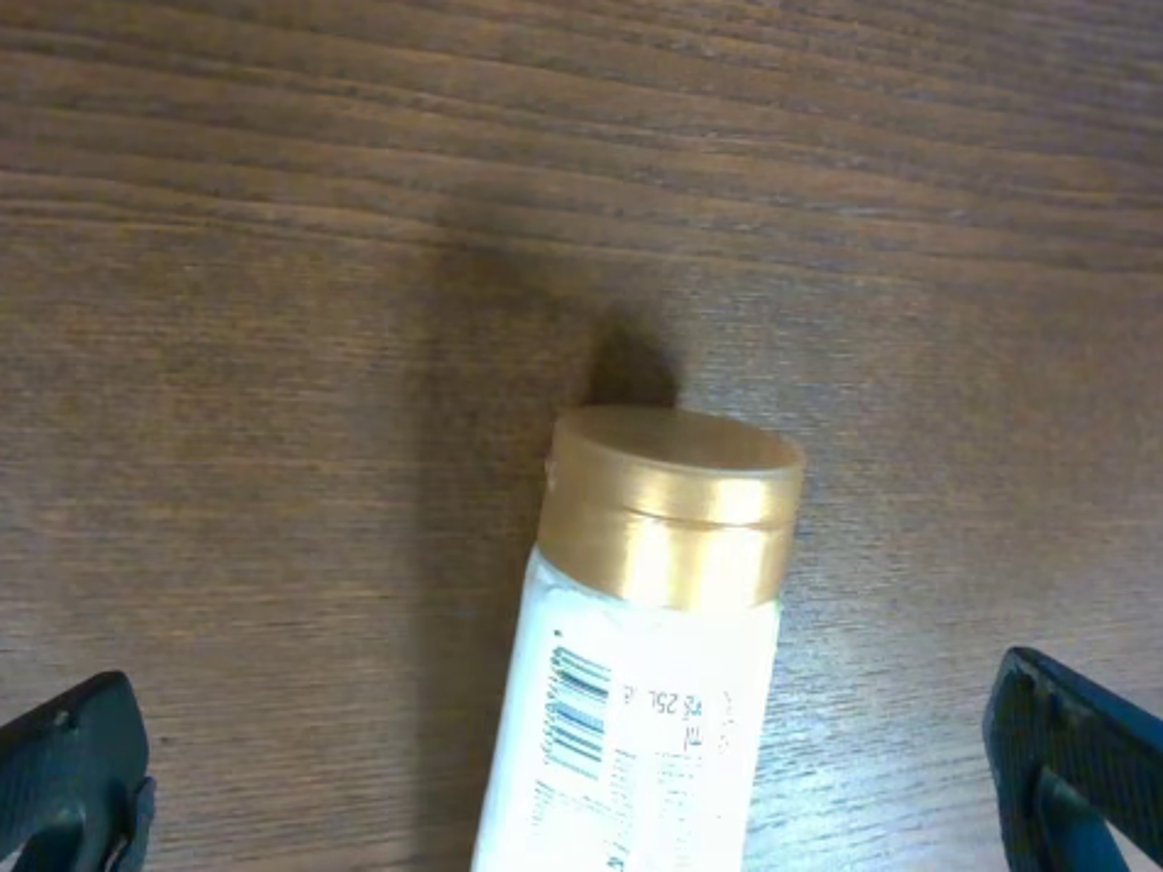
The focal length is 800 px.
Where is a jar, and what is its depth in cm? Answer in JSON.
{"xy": [619, 795], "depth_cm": 14.8}
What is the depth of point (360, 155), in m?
0.15
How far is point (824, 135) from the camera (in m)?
0.17
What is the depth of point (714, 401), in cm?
18.0
